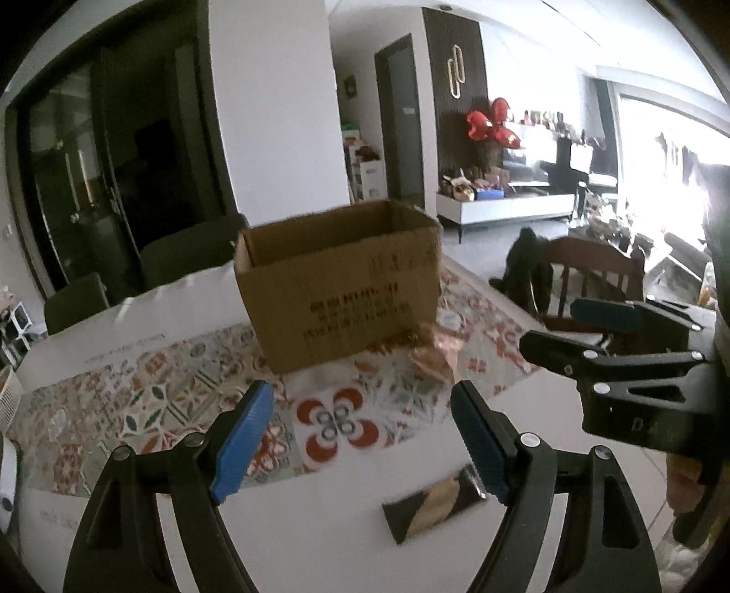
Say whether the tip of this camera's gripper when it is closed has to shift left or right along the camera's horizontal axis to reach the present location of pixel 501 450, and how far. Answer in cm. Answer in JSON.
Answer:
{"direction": "right", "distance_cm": 4.2}

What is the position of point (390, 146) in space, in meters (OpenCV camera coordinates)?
(0.364, -2.043, 3.064)

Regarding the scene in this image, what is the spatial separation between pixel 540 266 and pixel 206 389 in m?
0.622

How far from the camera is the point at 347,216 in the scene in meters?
0.397

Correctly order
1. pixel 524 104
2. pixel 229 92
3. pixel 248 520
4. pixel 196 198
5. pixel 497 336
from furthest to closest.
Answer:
pixel 524 104, pixel 196 198, pixel 229 92, pixel 497 336, pixel 248 520

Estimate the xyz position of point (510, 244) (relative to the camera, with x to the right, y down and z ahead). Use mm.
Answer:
(1370, -606, 2280)

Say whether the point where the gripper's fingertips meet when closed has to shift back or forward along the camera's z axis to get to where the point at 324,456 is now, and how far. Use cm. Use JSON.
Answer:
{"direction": "forward", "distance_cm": 11.6}

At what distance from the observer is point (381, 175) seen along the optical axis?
3.334 m

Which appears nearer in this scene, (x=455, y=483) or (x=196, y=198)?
(x=455, y=483)

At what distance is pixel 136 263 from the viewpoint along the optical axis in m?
1.240

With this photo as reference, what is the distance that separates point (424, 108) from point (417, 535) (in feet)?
9.270

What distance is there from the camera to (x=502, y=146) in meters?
2.029

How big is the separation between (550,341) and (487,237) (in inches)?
104.44

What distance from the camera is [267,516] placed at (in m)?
0.194

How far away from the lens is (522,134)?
219.6 centimetres

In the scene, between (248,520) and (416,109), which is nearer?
(248,520)

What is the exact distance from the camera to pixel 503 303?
41.0 centimetres

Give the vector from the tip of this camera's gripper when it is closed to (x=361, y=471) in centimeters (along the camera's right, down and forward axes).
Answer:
(0.0, 11.6, 10.1)

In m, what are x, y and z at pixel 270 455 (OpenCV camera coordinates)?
(-0.093, 0.149, 0.249)

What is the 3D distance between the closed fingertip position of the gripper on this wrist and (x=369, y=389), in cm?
18.9

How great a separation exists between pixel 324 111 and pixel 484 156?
1.787 metres

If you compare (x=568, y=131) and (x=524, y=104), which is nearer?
(x=524, y=104)

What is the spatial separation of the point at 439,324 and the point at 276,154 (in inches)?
48.15

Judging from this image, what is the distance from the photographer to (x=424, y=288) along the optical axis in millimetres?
333

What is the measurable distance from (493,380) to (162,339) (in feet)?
1.778

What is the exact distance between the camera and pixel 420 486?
0.694 ft

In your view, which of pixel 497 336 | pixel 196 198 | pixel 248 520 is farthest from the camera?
pixel 196 198
